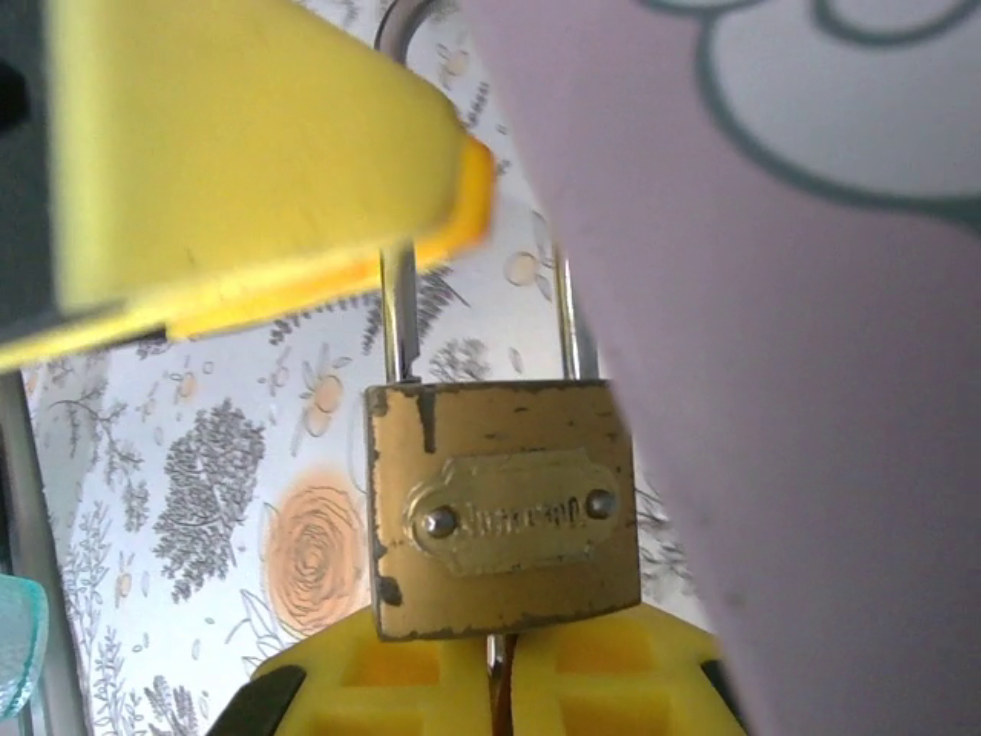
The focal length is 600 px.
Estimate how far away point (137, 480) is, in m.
0.220
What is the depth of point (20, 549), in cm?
26.5
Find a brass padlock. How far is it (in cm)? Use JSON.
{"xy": [501, 517], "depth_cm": 6.4}
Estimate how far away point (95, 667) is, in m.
0.204
